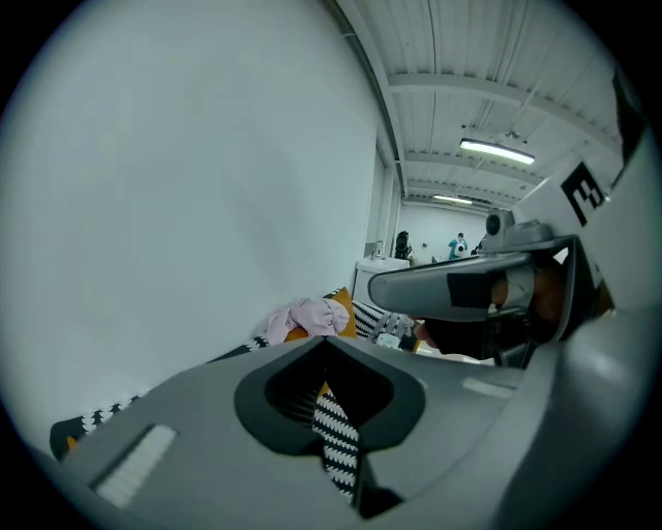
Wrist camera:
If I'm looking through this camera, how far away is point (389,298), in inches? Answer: roughly 4.0in
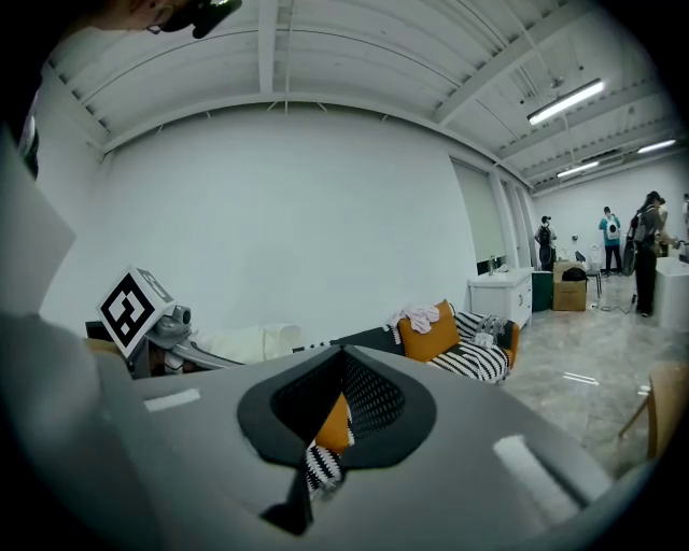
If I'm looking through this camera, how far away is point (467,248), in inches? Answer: roughly 63.0in
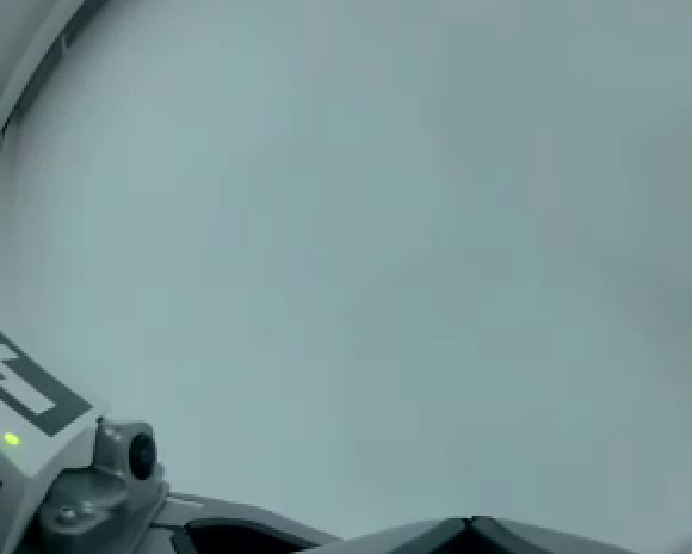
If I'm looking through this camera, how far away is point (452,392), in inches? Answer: roughly 19.5in
